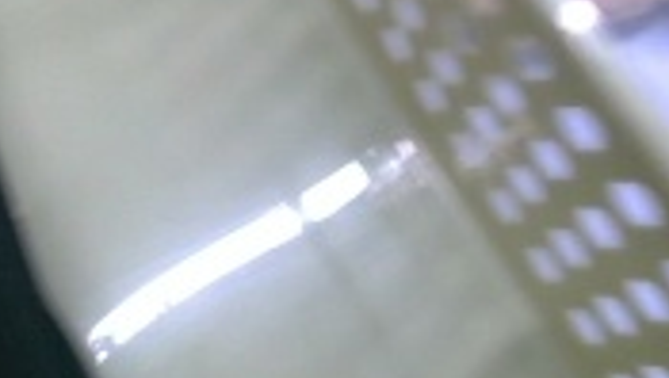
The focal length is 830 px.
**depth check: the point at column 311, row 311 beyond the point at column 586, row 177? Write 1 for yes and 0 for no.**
1

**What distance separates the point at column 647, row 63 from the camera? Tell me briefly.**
Around 8.7 inches.

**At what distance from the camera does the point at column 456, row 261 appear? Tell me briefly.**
The camera is 7.9 inches from the point at column 456, row 261.

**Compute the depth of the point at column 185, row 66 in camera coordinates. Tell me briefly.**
It's 8.3 inches away.

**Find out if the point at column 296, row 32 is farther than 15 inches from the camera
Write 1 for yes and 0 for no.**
0

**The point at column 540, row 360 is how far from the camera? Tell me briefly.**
The point at column 540, row 360 sits about 7.7 inches away.

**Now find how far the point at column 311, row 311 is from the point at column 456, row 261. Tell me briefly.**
Looks like 1.4 inches.

